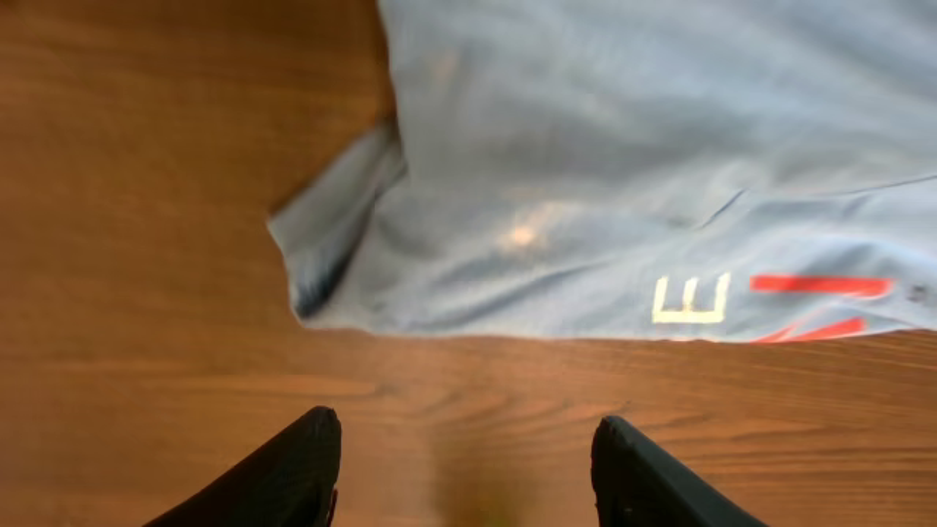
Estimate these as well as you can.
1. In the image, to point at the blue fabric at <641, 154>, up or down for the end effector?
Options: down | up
up
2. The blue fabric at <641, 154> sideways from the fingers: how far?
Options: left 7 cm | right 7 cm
right 7 cm
